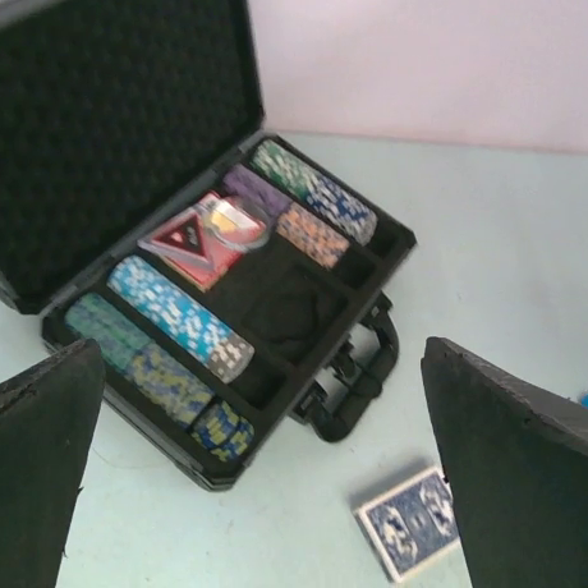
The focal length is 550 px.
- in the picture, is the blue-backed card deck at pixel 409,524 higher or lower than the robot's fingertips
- lower
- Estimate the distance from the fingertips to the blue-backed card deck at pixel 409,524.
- 0.389 metres
